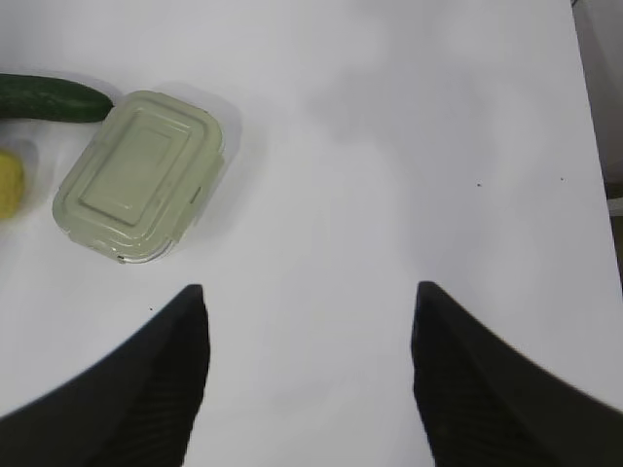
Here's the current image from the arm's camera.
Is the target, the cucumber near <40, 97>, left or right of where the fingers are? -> left
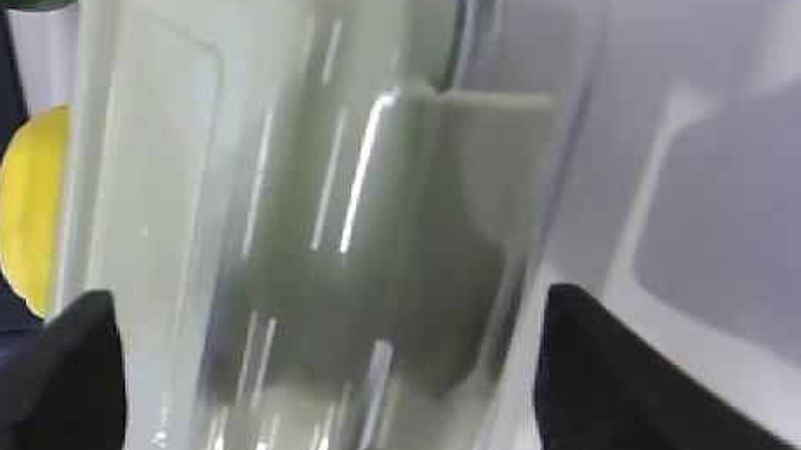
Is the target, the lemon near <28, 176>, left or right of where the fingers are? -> left
